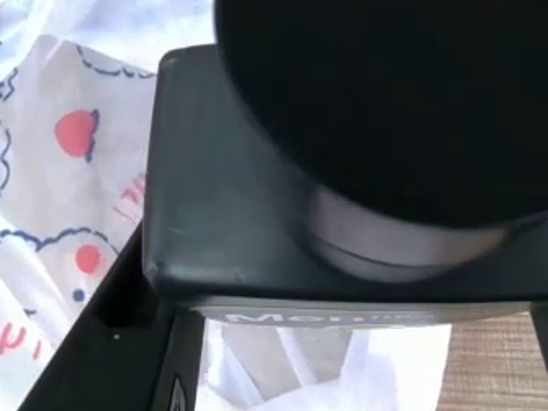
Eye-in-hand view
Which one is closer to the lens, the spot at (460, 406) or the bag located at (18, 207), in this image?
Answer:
The spot at (460, 406).
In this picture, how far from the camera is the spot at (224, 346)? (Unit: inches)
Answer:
11.6 inches.
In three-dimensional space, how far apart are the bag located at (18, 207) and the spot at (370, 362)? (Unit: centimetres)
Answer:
21.4 centimetres.
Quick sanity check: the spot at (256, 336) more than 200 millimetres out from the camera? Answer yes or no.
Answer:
Yes.
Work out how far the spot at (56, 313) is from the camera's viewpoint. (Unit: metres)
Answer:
0.319 metres.
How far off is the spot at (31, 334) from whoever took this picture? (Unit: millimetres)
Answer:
294 millimetres.
